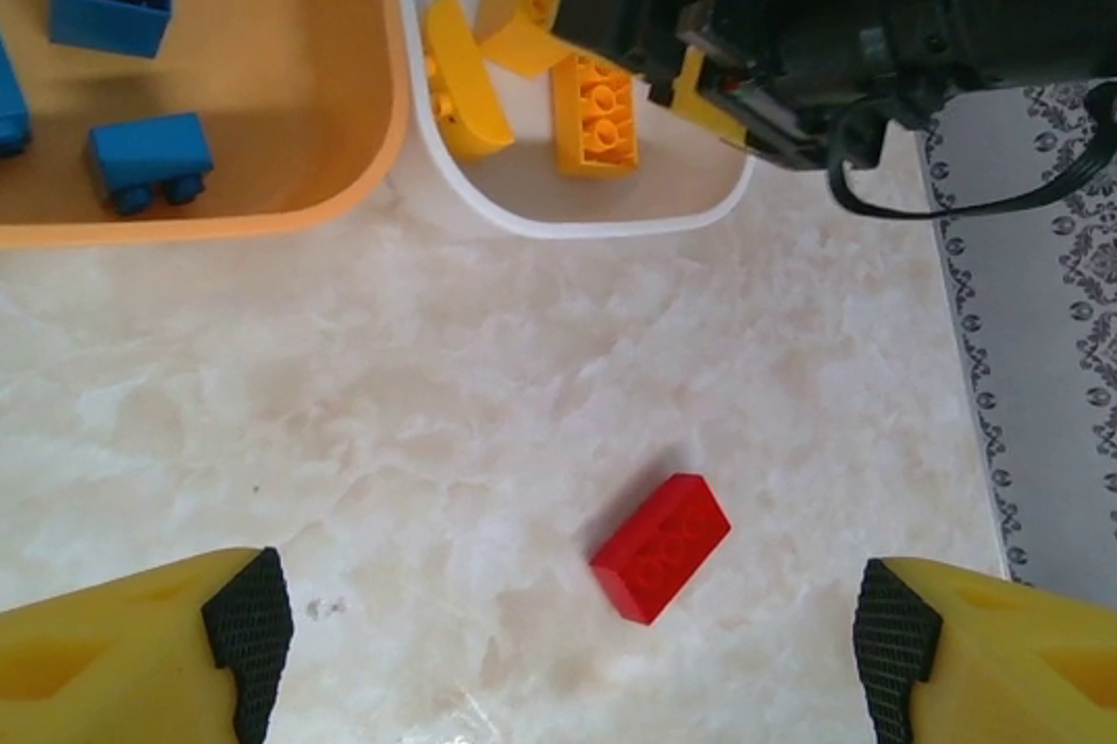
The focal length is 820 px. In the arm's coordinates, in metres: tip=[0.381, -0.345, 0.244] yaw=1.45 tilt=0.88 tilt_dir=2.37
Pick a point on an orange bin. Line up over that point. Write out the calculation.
Orange bin: pixel (281, 48)
Spot straight below the gripper: (176, 504)
Offset right in the picture: about 0.019 m
Offset up in the picture: about 0.168 m
Picture right, in the arm's axes = (cos(yaw), sin(yaw)) = (cos(1.45), sin(1.45)) = (0.121, 0.993)
Picture up, in the arm's axes = (-sin(yaw), cos(yaw)) = (-0.993, 0.121)
Move = offset right * picture right + offset up * picture up = 0.019 * (0.121, 0.993) + 0.168 * (-0.993, 0.121) = (-0.165, 0.039) m
Goal = tip + move = (0.381, -0.345) + (-0.165, 0.039) = (0.216, -0.306) m
Length of the move = sqrt((-0.165)^2 + 0.039^2) = 0.170 m
Already lined up (within 0.02 m)? 0.170 >= 0.02, so no
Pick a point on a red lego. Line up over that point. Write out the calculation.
Red lego: pixel (679, 526)
Spot straight below the gripper: (176, 504)
Offset right in the picture: about 0.202 m
Offset up in the picture: about -0.012 m
Picture right, in the arm's axes = (cos(yaw), sin(yaw)) = (cos(1.45), sin(1.45)) = (0.121, 0.993)
Picture up, in the arm's axes = (-sin(yaw), cos(yaw)) = (-0.993, 0.121)
Move = offset right * picture right + offset up * picture up = 0.202 * (0.121, 0.993) + (-0.012) * (-0.993, 0.121) = (0.036, 0.199) m
Goal = tip + move = (0.381, -0.345) + (0.036, 0.199) = (0.417, -0.146) m
Length of the move = sqrt(0.036^2 + 0.199^2) = 0.202 m
Already lined up (within 0.02 m)? 0.202 >= 0.02, so no
